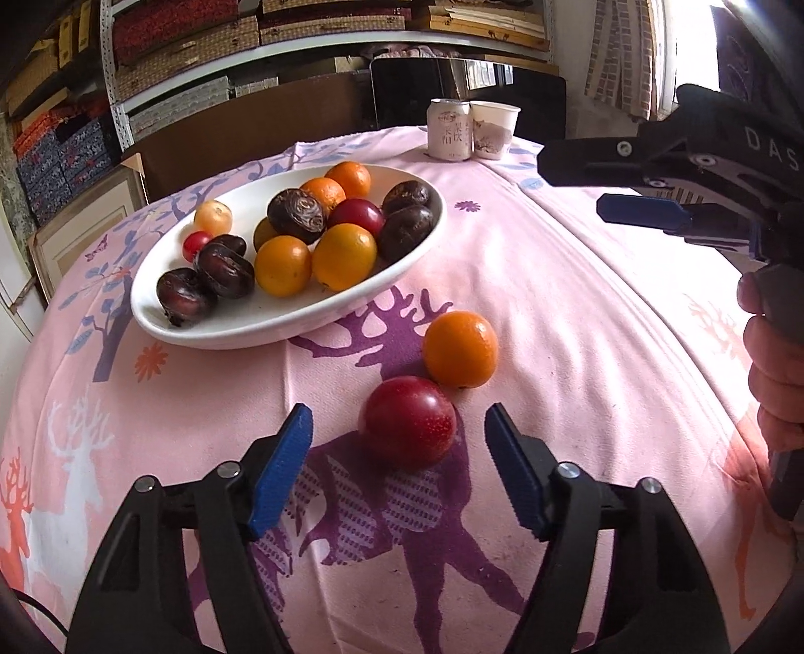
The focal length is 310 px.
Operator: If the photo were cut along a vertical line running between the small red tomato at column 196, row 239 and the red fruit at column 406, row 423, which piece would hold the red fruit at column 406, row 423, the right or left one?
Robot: right
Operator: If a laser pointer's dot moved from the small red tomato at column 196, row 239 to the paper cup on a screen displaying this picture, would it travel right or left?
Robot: right
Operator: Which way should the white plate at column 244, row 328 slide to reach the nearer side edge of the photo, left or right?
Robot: left
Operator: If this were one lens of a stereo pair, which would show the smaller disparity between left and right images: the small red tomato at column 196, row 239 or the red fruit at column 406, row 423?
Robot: the small red tomato
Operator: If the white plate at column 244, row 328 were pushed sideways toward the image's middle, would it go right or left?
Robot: right
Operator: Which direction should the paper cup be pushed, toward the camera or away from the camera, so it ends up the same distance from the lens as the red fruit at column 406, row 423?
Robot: toward the camera
